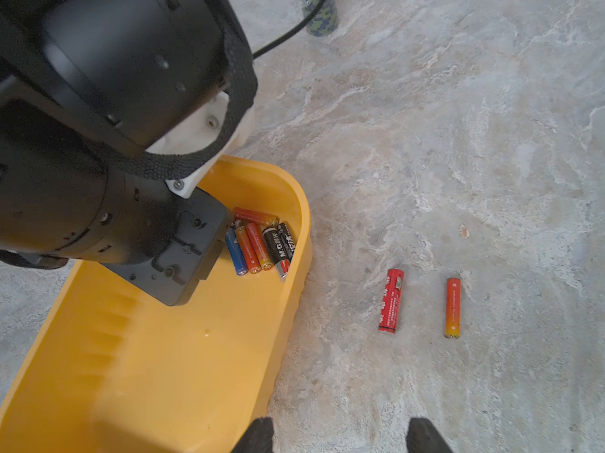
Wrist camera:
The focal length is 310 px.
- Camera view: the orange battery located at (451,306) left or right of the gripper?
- right
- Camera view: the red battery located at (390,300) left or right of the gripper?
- right
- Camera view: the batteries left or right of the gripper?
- left
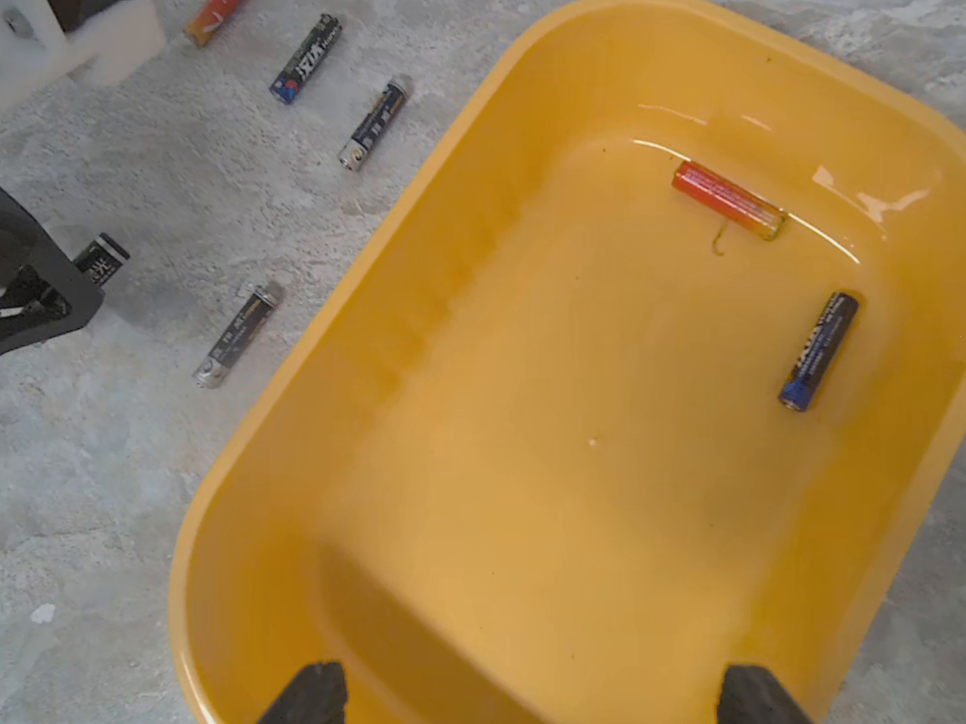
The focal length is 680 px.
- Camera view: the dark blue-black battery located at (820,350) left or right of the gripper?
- right
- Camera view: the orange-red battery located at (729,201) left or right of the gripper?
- right
